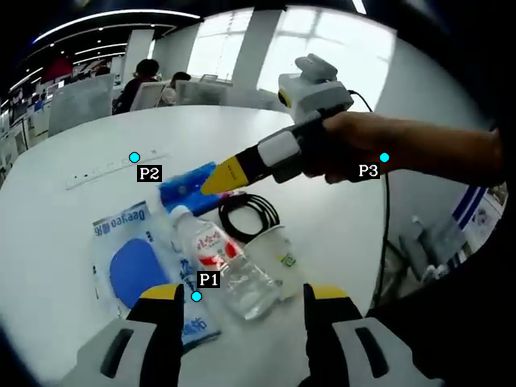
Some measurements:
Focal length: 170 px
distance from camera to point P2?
roughly 35.9 centimetres

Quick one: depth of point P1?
roughly 17.8 centimetres

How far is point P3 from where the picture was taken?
roughly 12.5 centimetres

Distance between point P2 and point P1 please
roughly 37.8 centimetres

